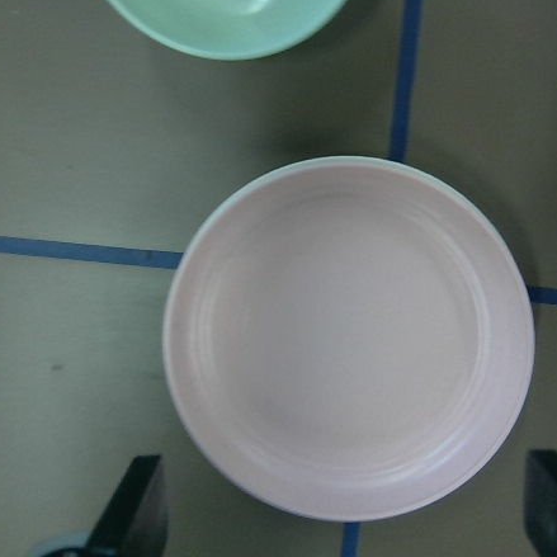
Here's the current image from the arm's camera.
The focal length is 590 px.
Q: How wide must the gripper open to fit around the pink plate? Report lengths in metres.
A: 0.206 m
